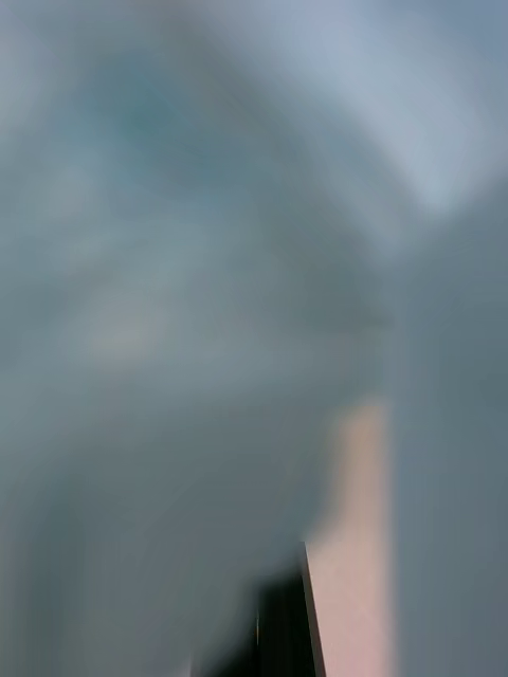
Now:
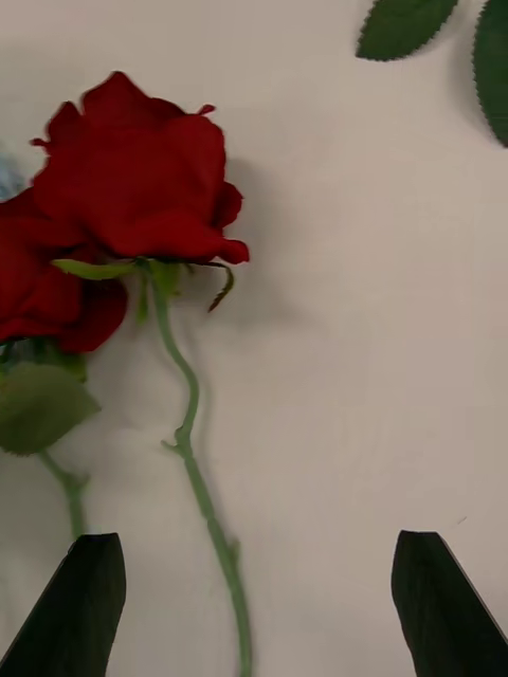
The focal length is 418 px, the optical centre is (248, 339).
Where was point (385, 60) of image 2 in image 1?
out of view
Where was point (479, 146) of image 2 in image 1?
out of view
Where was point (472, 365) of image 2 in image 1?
out of view
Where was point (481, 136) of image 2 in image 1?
out of view
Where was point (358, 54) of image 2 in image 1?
out of view
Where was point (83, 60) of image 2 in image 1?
out of view
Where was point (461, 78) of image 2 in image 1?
out of view
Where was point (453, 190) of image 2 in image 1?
out of view
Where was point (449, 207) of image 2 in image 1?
out of view
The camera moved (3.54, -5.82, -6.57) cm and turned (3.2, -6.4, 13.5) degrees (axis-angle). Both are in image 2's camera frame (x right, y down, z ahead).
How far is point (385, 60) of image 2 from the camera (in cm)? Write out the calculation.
Same point in image 1: out of view, so can't triangulate
Estimated depth ~ 19.0 cm
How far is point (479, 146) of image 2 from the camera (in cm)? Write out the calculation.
Same point in image 1: out of view, so can't triangulate
Estimated depth ~ 17.7 cm
